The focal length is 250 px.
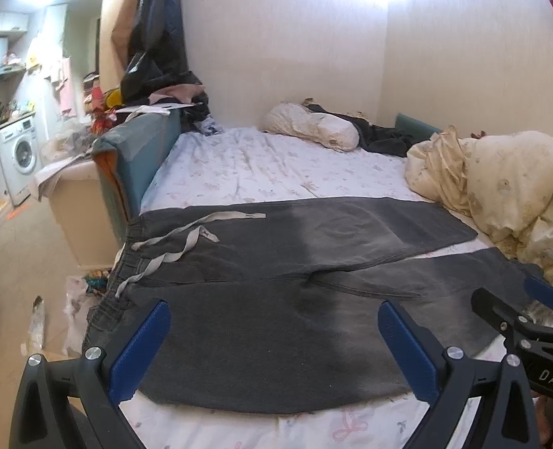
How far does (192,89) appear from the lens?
1.01 meters

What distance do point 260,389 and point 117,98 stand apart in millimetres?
1215

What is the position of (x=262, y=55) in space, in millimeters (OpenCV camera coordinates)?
(-86, -1094, 1311)

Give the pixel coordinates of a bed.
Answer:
(256, 444)

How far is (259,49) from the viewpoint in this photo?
4.211 ft

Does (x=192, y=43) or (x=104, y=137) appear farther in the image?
(x=192, y=43)

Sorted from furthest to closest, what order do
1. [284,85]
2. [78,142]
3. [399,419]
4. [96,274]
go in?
[284,85] > [96,274] > [78,142] > [399,419]

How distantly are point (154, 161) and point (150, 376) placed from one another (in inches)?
24.36

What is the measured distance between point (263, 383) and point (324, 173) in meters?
0.74

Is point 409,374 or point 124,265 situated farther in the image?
point 124,265

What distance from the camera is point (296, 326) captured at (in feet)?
1.06

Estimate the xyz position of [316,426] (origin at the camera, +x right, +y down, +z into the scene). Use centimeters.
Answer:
(4.7, 22.9, 20.4)

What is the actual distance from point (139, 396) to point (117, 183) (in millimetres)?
401

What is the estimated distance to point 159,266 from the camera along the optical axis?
0.38 metres

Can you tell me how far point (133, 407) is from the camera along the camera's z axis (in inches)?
7.57

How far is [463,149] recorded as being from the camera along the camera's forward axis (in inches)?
26.48

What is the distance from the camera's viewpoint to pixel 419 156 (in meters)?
0.87

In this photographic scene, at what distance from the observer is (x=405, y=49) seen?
46.35 inches
